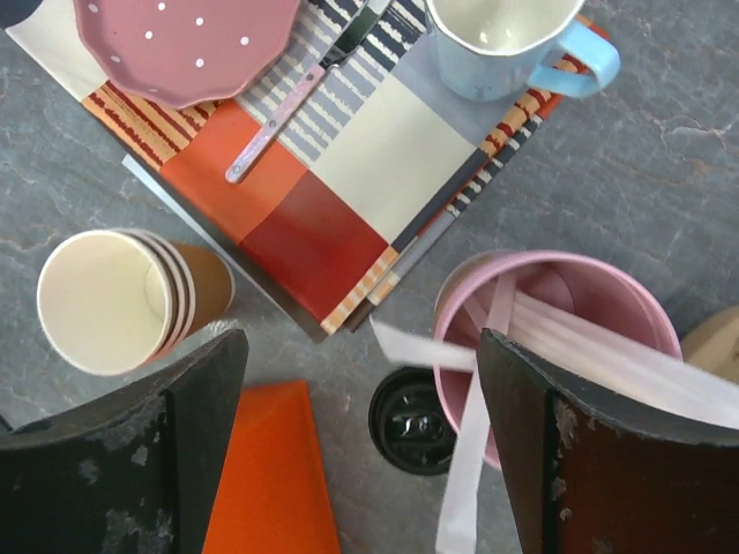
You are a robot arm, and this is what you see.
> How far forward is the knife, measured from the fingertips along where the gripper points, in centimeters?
About 29.6 centimeters
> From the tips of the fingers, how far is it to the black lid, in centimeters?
About 22.6 centimeters
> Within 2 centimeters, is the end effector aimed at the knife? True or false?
True
